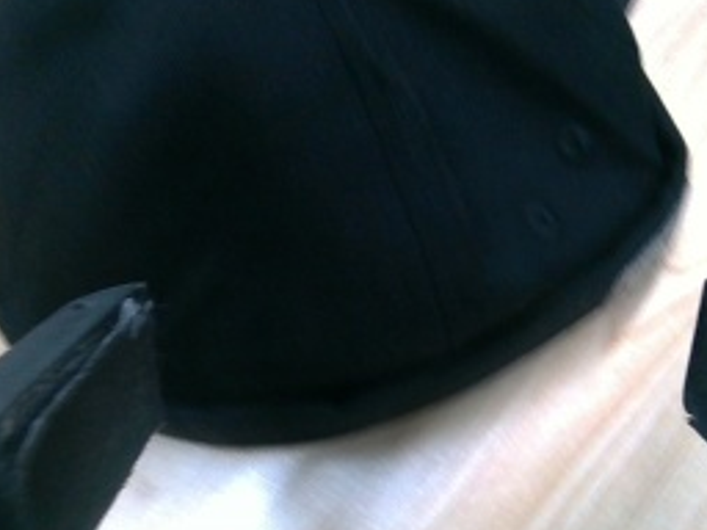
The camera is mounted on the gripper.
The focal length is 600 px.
[request] Say whether the cap at (x=324, y=161) is located less than 0.31 m from the camera that shot this. Answer in JSON.
[reply] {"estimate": true}
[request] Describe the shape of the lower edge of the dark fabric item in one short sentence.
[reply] Its lower edge is a smooth, rounded curve.
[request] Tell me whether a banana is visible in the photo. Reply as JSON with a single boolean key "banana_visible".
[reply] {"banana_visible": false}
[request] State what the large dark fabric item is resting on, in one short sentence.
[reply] It is resting on a light surface with a wood-like grain.
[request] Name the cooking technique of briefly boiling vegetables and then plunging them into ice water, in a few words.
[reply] Blanching
